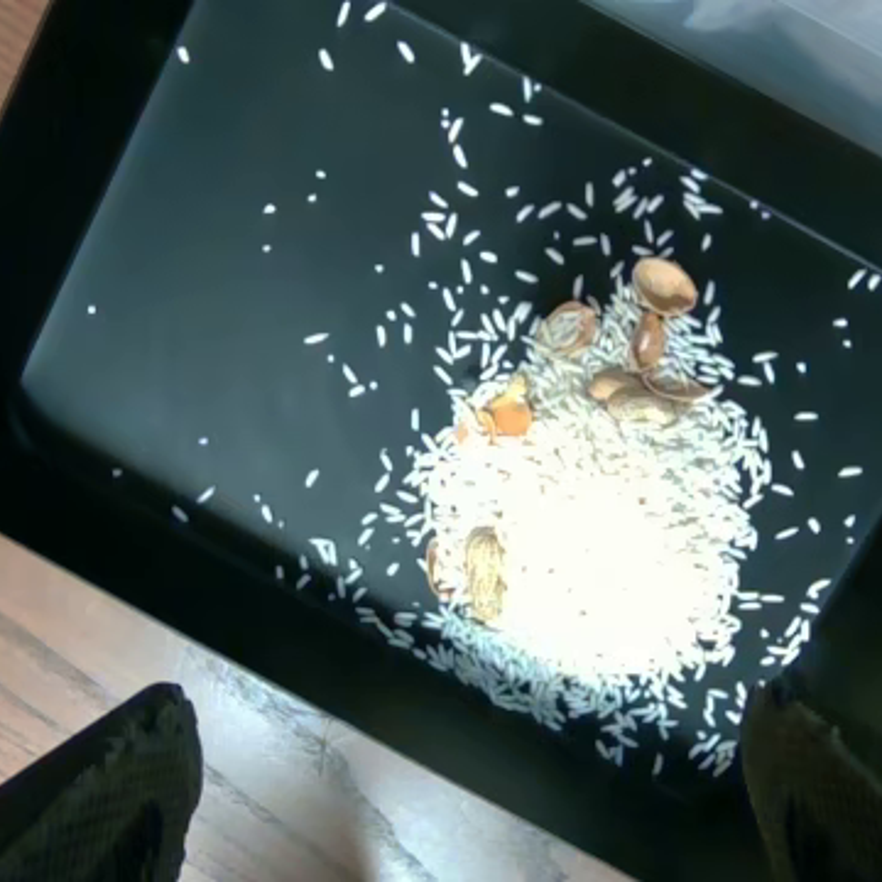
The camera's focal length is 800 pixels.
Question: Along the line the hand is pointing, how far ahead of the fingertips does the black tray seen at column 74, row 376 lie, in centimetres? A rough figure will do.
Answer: 16

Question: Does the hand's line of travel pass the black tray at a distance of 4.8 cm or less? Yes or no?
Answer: No

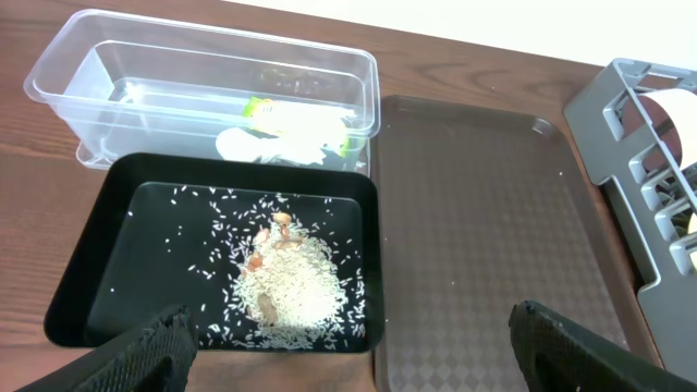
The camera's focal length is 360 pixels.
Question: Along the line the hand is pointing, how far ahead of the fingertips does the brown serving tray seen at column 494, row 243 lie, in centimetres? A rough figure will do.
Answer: 29

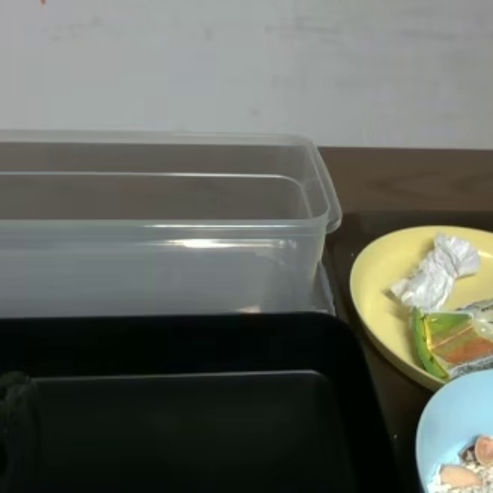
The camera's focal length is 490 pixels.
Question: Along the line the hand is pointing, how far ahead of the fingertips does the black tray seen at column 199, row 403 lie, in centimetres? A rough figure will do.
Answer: 14

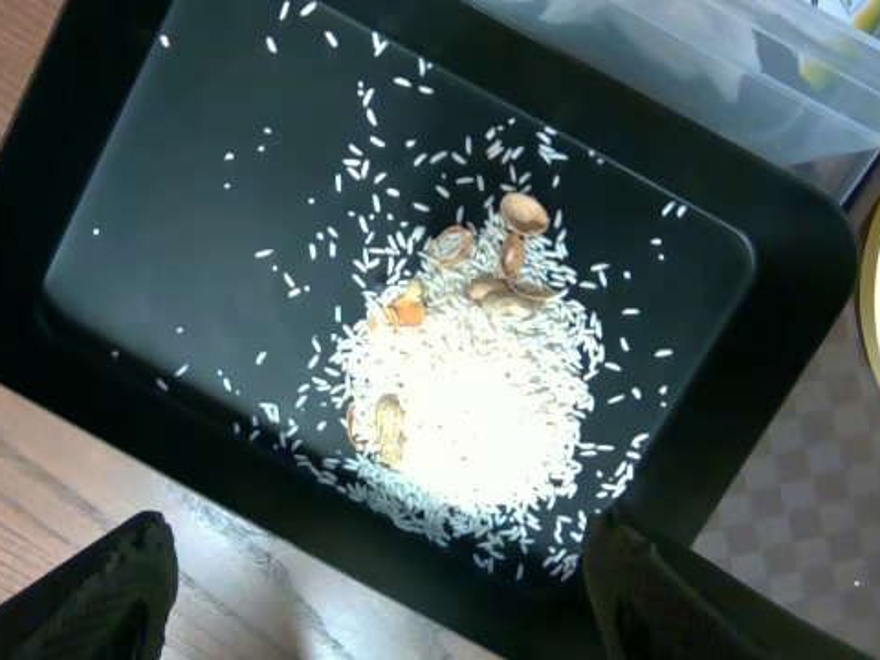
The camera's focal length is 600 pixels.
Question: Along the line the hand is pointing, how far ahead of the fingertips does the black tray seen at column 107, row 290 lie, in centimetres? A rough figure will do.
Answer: 16

